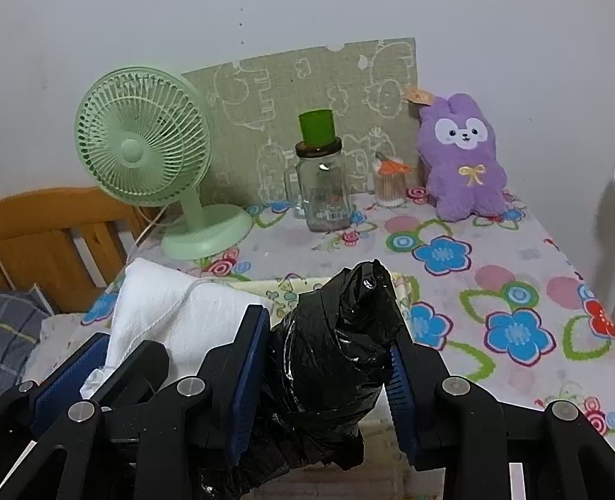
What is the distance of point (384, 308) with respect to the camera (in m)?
0.10

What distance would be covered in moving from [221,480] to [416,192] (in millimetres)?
627

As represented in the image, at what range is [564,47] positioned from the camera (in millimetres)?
497

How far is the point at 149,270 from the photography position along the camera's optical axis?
155 millimetres

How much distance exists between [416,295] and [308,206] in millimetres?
230

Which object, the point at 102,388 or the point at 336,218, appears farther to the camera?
the point at 336,218

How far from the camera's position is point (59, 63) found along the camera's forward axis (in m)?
0.59

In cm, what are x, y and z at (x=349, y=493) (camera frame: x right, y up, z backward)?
(2.6, -16.4, -20.8)

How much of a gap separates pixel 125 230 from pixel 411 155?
2.126 ft

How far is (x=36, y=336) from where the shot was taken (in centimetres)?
75.4

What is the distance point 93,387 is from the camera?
120 millimetres

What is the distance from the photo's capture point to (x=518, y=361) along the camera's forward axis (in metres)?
0.31

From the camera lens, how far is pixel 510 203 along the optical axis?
0.57m

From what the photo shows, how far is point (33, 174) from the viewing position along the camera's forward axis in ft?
2.41

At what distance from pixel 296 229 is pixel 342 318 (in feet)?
1.71

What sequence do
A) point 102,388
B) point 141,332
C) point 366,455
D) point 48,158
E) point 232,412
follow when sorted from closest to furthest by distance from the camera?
point 232,412 < point 102,388 < point 141,332 < point 366,455 < point 48,158

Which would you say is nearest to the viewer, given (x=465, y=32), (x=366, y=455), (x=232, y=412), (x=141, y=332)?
(x=232, y=412)

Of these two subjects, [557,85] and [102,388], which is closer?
[102,388]

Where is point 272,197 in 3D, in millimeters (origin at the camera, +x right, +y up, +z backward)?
(-69, 103, -728)

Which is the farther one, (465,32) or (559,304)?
(465,32)

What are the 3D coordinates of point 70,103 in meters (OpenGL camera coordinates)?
(-0.521, 0.306, -0.638)

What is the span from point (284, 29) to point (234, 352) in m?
0.61

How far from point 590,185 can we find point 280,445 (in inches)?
33.74
